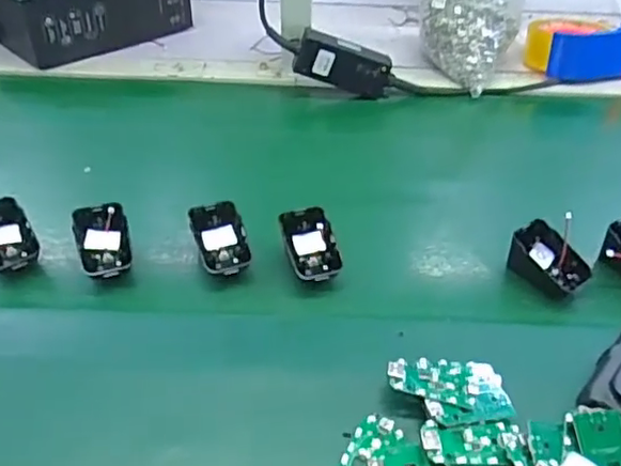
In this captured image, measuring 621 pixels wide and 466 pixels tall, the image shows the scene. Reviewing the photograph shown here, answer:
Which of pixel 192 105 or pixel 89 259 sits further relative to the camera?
pixel 192 105

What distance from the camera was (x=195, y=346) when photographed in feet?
1.57

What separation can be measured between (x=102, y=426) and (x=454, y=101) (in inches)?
23.96

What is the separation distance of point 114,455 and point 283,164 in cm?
43.9

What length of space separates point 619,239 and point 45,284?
1.659 ft

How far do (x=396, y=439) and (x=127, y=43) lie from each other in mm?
683

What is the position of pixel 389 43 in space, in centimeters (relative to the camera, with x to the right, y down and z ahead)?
(11.8, -28.2, 93.8)

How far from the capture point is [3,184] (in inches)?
26.44

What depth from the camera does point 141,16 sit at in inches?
34.76

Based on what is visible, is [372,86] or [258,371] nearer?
[258,371]

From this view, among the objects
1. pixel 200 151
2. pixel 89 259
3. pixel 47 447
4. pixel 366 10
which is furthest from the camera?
pixel 366 10

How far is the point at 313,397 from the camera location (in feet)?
1.48

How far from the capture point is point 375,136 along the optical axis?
81.5cm

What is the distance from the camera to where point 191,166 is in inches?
29.09

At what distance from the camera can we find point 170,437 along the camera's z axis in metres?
0.42

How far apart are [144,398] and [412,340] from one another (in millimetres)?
204

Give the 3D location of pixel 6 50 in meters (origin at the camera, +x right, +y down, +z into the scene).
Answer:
(-0.415, -0.249, 0.871)

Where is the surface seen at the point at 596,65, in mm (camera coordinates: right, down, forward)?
(382, -223, 836)

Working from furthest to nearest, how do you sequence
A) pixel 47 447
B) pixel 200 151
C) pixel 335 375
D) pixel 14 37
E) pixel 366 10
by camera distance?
1. pixel 366 10
2. pixel 14 37
3. pixel 200 151
4. pixel 335 375
5. pixel 47 447

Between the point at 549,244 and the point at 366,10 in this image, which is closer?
the point at 549,244

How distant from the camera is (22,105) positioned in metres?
0.78

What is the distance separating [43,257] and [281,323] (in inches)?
9.06

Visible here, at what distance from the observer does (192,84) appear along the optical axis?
0.82 metres
